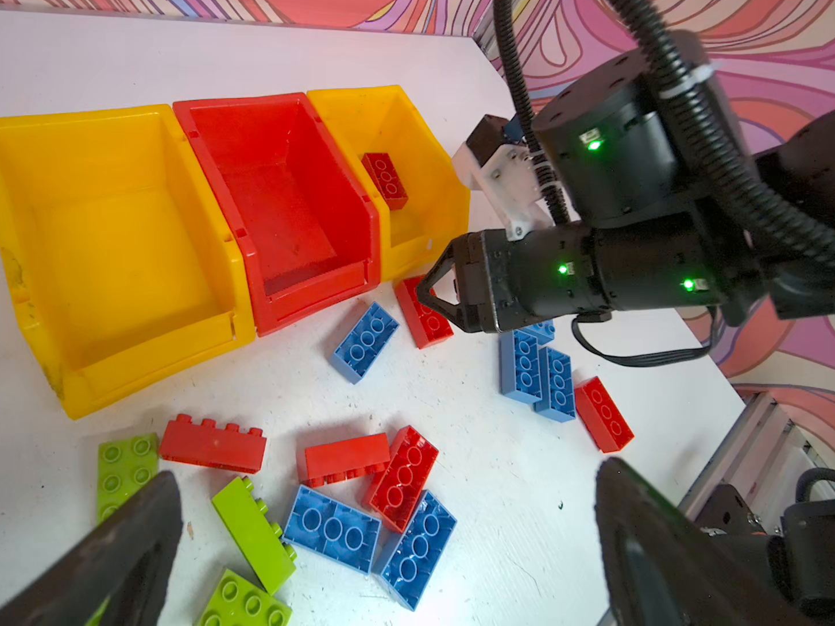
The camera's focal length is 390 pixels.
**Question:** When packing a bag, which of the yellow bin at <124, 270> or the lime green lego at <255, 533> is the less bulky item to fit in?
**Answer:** the lime green lego

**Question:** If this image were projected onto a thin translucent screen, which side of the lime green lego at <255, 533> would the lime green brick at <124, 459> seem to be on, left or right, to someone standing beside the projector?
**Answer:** left

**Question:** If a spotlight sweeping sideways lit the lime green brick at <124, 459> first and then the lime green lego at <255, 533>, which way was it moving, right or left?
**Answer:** right

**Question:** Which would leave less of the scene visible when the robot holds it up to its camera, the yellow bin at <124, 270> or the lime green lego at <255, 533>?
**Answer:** the yellow bin

